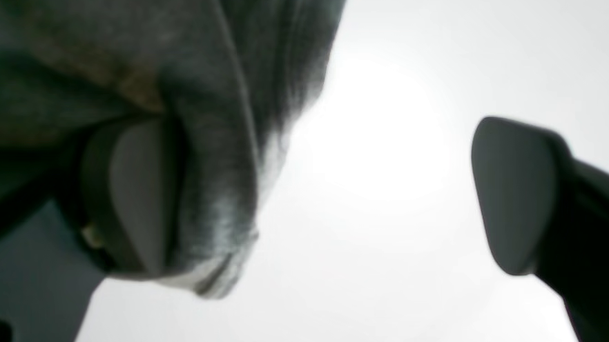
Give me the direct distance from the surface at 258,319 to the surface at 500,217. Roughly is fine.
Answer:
About 6 inches.
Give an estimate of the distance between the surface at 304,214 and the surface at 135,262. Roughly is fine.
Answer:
About 4 inches.
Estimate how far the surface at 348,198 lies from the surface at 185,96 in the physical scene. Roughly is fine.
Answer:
About 4 inches.
